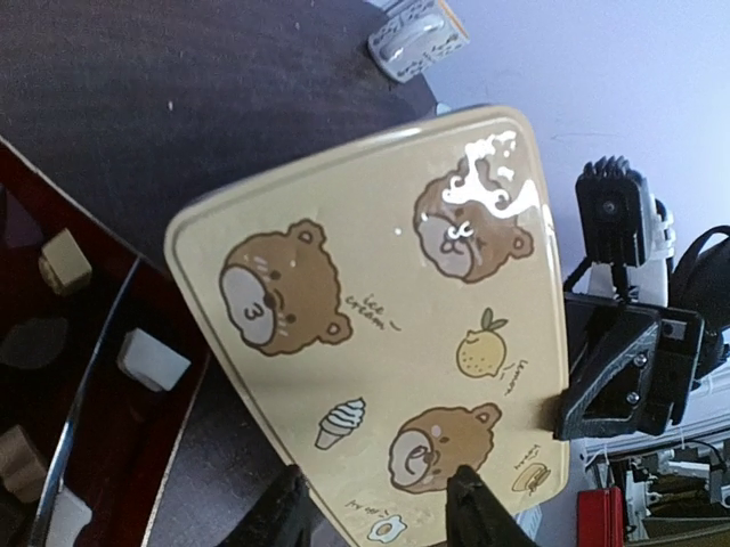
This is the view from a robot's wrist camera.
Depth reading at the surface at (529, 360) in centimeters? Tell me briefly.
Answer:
Roughly 13 centimeters.
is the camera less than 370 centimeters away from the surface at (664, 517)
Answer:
yes
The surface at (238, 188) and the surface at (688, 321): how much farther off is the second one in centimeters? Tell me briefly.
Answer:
Roughly 6 centimeters farther from the camera.
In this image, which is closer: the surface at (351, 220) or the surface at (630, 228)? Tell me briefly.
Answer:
The closer one is the surface at (351, 220).
